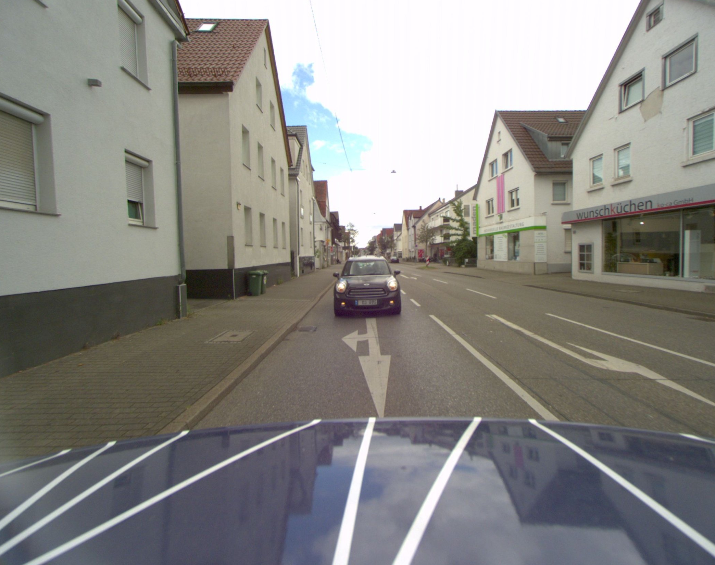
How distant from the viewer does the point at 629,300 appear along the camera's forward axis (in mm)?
9484

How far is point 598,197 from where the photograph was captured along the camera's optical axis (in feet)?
46.1

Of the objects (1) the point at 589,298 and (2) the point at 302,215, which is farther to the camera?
(2) the point at 302,215

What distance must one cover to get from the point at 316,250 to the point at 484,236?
52.2 feet

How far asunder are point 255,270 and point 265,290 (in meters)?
1.02

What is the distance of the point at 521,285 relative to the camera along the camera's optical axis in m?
15.2

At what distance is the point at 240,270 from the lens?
11.4 metres

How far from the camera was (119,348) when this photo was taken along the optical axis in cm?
579

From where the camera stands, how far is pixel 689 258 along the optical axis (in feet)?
33.4

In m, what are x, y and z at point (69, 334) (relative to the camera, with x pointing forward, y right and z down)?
(4.97, -4.31, 0.75)

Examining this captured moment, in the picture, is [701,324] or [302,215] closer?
[701,324]

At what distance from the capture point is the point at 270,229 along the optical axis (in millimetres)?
15004

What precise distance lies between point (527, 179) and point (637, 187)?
8.46m

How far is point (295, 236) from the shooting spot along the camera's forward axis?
22.2 meters

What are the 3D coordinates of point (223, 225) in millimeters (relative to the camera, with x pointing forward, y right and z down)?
(10673, -4501, -1948)

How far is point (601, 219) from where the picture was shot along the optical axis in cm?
1386

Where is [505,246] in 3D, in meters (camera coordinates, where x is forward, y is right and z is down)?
(23.41, 11.52, -2.82)

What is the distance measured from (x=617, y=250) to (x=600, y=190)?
2.87m

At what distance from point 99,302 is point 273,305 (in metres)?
5.33

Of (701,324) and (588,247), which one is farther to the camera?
(588,247)

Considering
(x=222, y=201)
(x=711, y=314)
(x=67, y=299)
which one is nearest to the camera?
(x=67, y=299)

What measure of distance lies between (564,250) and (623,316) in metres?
14.0

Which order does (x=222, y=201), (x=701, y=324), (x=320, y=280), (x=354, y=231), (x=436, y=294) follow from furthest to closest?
1. (x=354, y=231)
2. (x=320, y=280)
3. (x=436, y=294)
4. (x=222, y=201)
5. (x=701, y=324)
